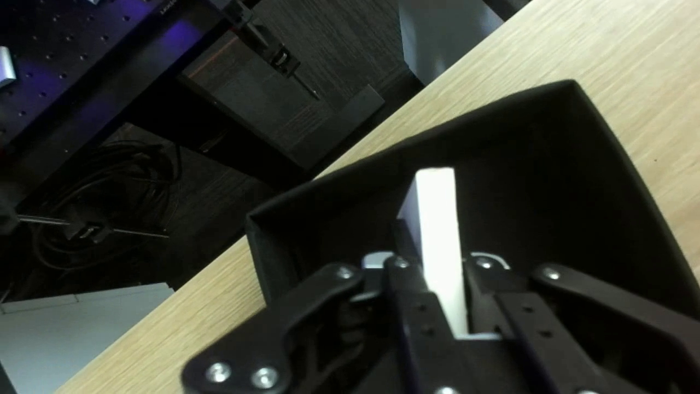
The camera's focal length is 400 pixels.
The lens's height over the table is 24.0 cm.
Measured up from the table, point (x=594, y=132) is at 5.0 cm.
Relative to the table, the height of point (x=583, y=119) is 4.8 cm.
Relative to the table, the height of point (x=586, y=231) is 1.6 cm.
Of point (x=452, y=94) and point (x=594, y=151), point (x=452, y=94) is lower.
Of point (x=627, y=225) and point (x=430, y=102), point (x=627, y=225) is higher.
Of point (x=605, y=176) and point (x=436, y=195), point (x=436, y=195) is higher.
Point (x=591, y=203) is 2.7 cm above the table.
